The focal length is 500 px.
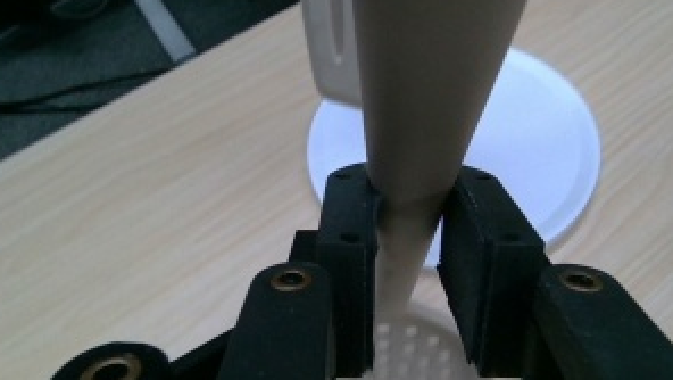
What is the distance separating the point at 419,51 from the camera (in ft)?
0.217

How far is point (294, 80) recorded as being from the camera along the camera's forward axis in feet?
1.413

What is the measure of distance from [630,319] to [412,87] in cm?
4.5

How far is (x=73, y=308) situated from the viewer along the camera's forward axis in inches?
13.44

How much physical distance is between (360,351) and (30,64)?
70.86 inches

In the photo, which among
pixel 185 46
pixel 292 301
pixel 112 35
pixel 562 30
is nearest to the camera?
pixel 292 301

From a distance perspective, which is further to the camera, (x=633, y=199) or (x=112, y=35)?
(x=112, y=35)

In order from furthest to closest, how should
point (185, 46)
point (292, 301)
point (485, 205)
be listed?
point (185, 46) → point (485, 205) → point (292, 301)

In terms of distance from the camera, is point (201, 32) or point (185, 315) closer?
point (185, 315)

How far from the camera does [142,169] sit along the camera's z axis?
401 millimetres

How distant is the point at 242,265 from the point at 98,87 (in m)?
1.327

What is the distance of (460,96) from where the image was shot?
0.241ft

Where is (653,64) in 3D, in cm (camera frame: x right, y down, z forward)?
(25.5, -10.1, 37.9)

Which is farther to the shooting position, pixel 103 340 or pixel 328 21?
pixel 103 340

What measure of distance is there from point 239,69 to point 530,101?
9.85 inches

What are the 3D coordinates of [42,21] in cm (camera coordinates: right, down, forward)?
(-91.5, -52.4, 162.9)

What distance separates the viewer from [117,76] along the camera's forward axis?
4.863 ft

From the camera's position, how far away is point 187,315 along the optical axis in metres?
0.325

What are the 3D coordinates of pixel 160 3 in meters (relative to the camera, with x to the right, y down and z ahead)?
(-0.542, -0.577, 1.594)

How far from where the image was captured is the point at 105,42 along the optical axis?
1.581m

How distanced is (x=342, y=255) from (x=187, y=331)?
0.879 ft

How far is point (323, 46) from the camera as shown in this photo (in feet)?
0.796

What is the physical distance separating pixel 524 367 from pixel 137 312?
0.302 metres
